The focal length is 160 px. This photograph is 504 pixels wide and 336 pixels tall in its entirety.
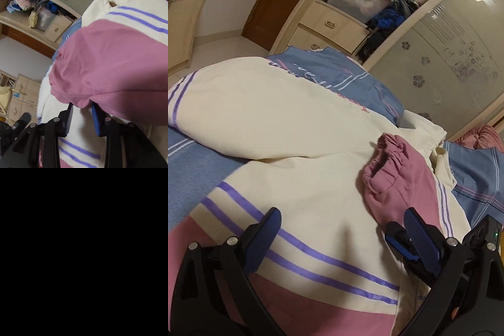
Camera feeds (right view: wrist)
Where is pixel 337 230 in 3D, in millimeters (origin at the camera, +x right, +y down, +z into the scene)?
(1, 60, 146)

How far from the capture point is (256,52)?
1.149 meters

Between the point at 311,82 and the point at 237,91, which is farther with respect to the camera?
the point at 311,82

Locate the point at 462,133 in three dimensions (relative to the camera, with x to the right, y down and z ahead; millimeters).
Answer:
(912, -248, 857)

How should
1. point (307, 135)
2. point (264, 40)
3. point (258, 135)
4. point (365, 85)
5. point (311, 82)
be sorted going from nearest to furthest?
point (258, 135) < point (307, 135) < point (311, 82) < point (365, 85) < point (264, 40)

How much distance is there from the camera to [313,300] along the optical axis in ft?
0.314

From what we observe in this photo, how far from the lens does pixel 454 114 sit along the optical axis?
2.661ft

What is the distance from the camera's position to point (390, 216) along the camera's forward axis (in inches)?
6.91

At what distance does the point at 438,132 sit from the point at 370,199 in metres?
0.418

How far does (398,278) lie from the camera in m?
0.158

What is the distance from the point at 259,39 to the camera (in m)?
1.190

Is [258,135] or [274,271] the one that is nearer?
[274,271]

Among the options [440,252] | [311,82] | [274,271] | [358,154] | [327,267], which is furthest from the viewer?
[311,82]

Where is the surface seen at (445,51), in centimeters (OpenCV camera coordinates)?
(63.0, -67.8, 56.7)

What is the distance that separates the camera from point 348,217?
162mm

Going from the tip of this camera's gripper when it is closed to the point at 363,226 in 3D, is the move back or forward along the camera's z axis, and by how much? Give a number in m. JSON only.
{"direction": "forward", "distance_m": 0.038}

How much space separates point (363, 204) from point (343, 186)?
0.034 meters

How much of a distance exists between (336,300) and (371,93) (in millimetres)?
528

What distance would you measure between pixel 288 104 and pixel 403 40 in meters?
0.886

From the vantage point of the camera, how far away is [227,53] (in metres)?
0.904

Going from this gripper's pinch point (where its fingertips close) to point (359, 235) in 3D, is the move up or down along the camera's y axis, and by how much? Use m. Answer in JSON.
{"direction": "down", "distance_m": 0.041}

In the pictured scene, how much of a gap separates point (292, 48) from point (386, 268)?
58.8 cm

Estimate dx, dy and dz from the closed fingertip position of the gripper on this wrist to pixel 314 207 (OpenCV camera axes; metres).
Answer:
(-0.024, 0.005, 0.012)

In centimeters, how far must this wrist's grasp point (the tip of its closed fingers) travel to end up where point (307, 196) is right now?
3.4

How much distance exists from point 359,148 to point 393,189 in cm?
8.1

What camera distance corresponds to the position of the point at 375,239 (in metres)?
0.170

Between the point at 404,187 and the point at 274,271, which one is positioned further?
the point at 404,187
